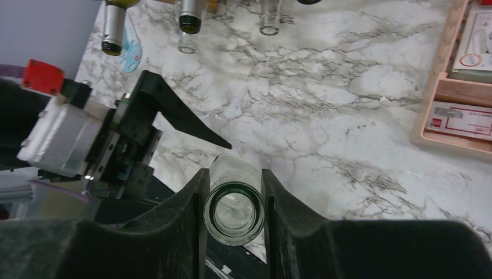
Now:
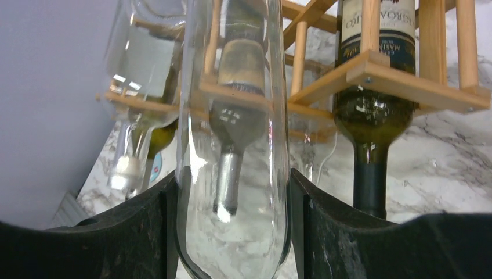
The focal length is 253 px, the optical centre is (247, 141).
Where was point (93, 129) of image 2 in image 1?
[72, 35]
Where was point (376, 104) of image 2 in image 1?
out of view
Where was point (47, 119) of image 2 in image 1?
[21, 15]
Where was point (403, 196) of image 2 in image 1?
[359, 25]
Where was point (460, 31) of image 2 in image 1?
out of view
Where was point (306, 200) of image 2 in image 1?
on the gripper
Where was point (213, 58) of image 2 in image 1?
out of view
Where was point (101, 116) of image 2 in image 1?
[79, 20]
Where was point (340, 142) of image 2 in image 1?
out of view
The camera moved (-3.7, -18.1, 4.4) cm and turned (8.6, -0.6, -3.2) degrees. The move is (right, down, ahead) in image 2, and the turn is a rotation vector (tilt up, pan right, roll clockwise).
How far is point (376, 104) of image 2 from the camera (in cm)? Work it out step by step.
Match in image 1: out of view, so can't triangulate
Depth by eye ≈ 22.4 cm
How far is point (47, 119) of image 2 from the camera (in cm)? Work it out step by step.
Match in image 1: (21, 15)
Lens distortion: small
With the camera's turn undone = (21, 15) rotated by (-8.6, 0.6, 3.2) degrees = (45, 49)
Shift in y = 49 - 119 = -70 px
Pixels from centre = 49 - 141 = -92 px
Depth = (focal length * move down - pixels from centre * move ahead) / shift = (253 * (-18.1) - (-92) * 4.4) / (-70) = (-4579.3 - (-404.8)) / (-70) = -4174.5 / (-70) = 59.6 cm
